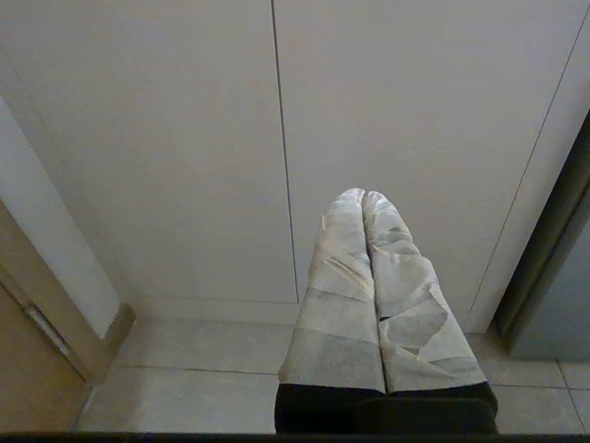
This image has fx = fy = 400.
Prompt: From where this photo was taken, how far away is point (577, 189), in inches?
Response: around 30.3 inches

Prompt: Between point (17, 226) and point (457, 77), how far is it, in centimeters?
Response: around 94.4 centimeters

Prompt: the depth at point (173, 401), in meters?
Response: around 1.124 meters

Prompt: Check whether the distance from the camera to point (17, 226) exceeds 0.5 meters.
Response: yes

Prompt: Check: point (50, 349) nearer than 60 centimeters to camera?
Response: no

